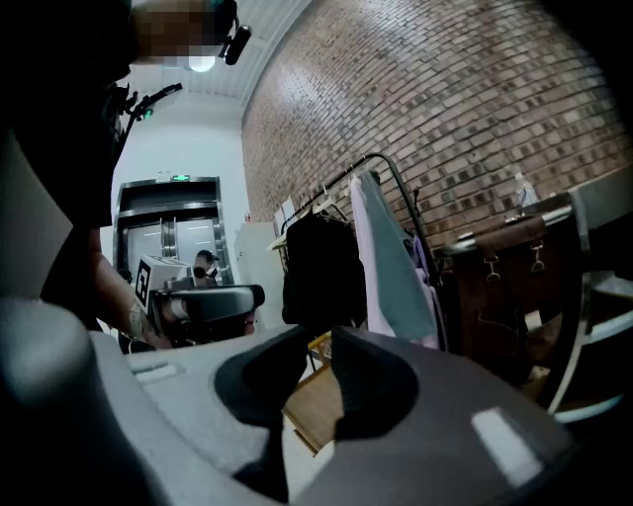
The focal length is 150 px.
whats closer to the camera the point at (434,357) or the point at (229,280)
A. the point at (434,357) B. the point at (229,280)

A. the point at (434,357)

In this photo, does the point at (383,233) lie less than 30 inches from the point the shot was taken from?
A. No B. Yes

B. Yes

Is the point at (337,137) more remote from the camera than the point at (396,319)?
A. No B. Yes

B. Yes

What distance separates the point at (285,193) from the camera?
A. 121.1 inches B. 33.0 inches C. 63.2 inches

C. 63.2 inches

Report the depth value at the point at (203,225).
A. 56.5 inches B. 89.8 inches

B. 89.8 inches

